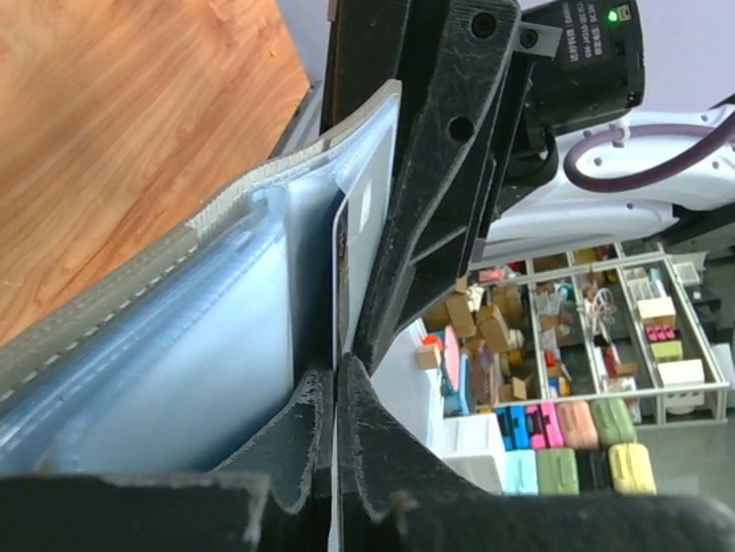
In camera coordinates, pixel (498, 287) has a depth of 5.5 m.
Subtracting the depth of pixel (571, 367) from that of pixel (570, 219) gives -4.2 m.
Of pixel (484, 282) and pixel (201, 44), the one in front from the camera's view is pixel (201, 44).
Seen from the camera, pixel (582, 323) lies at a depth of 4.9 m.
